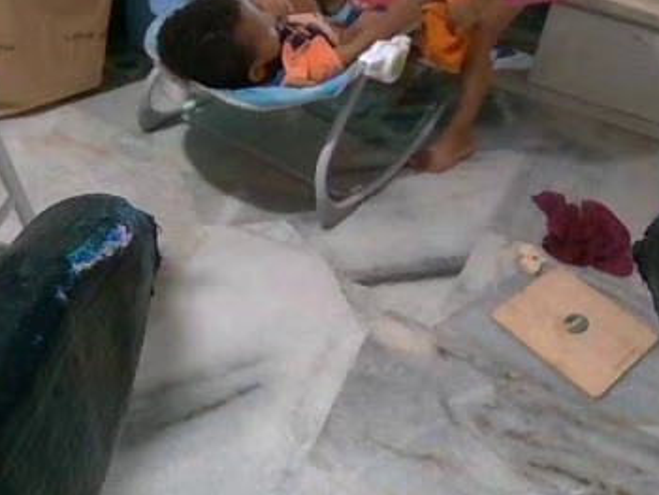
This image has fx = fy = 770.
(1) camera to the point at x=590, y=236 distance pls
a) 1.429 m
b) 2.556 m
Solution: a
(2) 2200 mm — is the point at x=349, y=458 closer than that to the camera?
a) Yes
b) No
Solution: a
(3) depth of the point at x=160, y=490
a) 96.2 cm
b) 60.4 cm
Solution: a
